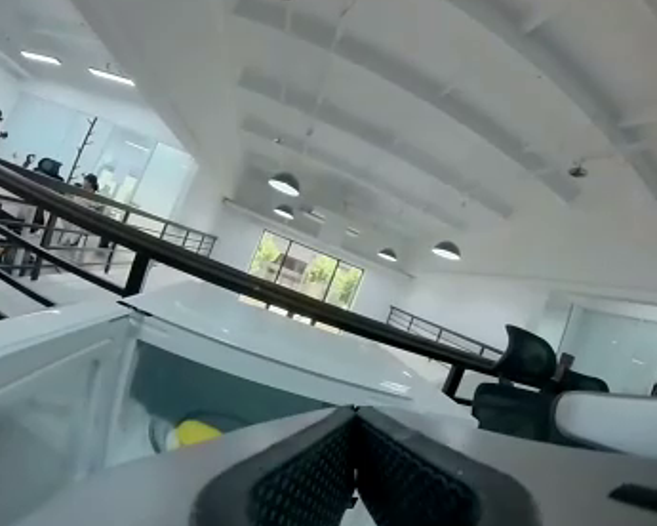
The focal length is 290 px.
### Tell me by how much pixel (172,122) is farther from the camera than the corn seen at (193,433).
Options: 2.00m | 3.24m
3.24m

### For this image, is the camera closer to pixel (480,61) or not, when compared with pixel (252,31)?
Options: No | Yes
Yes

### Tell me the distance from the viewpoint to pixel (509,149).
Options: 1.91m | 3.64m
3.64m

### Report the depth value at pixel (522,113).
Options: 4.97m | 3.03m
3.03m

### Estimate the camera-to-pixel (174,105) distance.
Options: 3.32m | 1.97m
3.32m

